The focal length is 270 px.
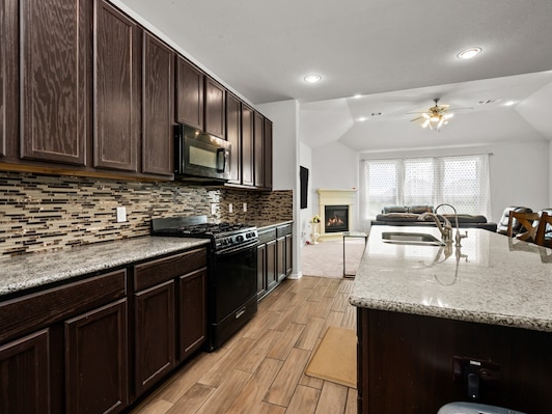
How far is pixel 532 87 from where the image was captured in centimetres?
479

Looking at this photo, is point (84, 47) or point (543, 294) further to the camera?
point (84, 47)

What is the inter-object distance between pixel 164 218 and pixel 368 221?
709 cm

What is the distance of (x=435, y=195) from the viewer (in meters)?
7.91

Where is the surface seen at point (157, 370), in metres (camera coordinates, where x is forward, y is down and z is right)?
(1.64, 0.97, -0.71)

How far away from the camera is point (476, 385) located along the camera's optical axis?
79 cm

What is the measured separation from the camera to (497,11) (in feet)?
6.61

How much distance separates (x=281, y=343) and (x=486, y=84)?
520 centimetres

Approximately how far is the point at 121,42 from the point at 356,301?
2.02 meters

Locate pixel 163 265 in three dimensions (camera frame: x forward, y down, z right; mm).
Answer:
(1660, 352, -685)

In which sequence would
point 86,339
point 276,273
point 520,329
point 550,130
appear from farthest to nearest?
point 550,130, point 276,273, point 86,339, point 520,329

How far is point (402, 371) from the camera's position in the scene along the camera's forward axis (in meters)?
0.89

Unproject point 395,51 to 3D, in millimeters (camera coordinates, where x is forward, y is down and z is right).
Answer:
(2591, -1527, 1175)

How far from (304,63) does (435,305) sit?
2736mm

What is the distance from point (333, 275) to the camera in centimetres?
419

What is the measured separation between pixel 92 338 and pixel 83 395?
0.24m

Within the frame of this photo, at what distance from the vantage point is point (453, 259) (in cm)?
135

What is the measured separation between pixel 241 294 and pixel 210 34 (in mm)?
2299

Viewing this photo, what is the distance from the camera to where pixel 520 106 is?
5819 mm

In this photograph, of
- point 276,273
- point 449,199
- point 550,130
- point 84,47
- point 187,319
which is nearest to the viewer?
point 84,47

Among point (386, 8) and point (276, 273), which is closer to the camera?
point (386, 8)

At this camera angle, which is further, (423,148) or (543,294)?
(423,148)

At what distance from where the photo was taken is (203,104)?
97.1 inches
